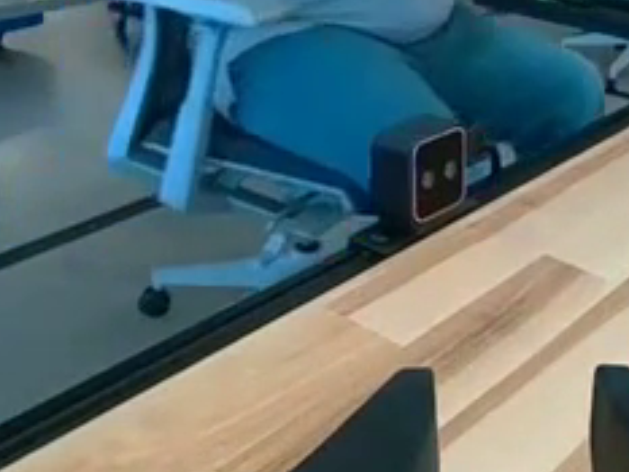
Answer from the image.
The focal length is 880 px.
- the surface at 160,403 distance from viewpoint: 34.3 cm
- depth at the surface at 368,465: 7.6 cm
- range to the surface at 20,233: 208.6 cm
